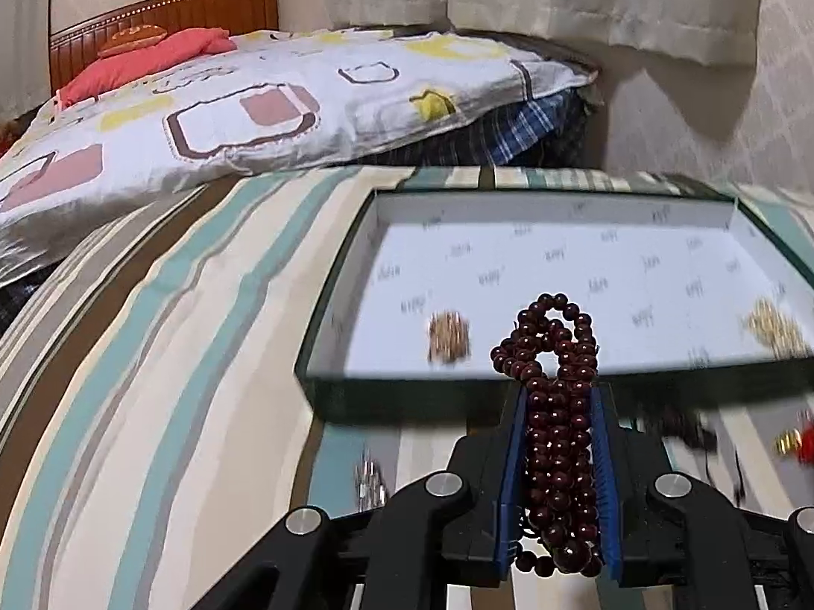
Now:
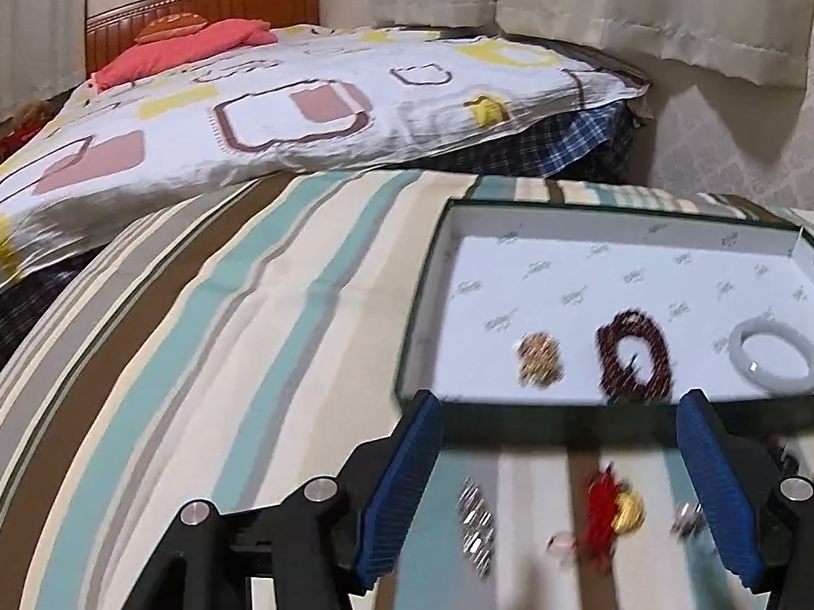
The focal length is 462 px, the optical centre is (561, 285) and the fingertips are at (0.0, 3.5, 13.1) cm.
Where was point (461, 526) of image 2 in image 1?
[357, 501]
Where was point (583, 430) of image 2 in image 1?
[484, 405]
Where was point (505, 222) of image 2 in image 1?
[429, 208]
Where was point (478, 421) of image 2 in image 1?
[380, 398]
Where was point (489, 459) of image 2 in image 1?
[392, 436]
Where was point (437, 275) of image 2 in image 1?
[359, 262]
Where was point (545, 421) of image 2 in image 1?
[447, 397]
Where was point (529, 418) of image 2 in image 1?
[431, 394]
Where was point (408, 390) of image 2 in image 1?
[314, 370]
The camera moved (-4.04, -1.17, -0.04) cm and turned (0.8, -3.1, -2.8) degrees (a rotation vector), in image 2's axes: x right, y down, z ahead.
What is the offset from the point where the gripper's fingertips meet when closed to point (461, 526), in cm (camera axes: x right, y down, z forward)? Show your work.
In image 1: (357, 501)
Lens distortion: too large to triangulate
Estimated depth ≈ 17.8 cm
Right of the camera ≈ -4.4 cm
Down from the camera ≈ 10.5 cm
Offset = (right, down, depth) - fingertips = (-4.4, 10.5, 17.8) - (0.0, 3.5, 13.1) = (-4.4, 7.0, 4.7) cm
Is that point where the fingertips would close? no
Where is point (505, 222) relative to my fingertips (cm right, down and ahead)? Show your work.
In image 1: (429, 208)
Lens distortion: too large to triangulate
Estimated depth ≈ 37.6 cm
Right of the camera = (x - centre x) · depth / focal length = (505 - 561) · 37.6 / 462 = -4.6 cm
Down from the camera = (y - centre y) · depth / focal length = (222 - 285) · 37.6 / 462 = -5.1 cm
Offset = (right, down, depth) - fingertips = (-4.6, -5.1, 37.6) - (0.0, 3.5, 13.1) = (-4.6, -8.6, 24.5) cm
Is that point where the fingertips would close? no
